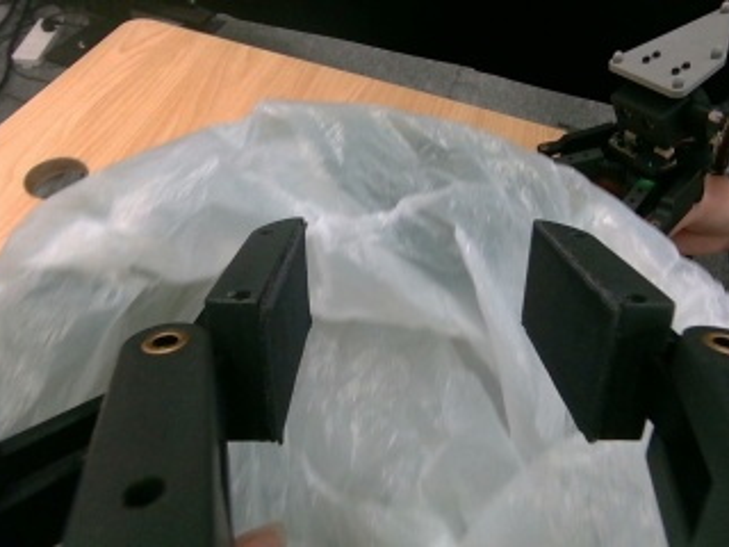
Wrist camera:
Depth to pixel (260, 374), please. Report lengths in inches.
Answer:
Roughly 3 inches.
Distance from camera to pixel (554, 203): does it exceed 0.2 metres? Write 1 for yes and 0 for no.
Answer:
0
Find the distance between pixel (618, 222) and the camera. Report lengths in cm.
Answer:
17 centimetres from the camera.
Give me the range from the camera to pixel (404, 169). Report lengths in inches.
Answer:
7 inches.
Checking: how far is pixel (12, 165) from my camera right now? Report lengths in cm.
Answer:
The depth is 44 centimetres.
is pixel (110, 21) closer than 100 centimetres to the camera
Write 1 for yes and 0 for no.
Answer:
0
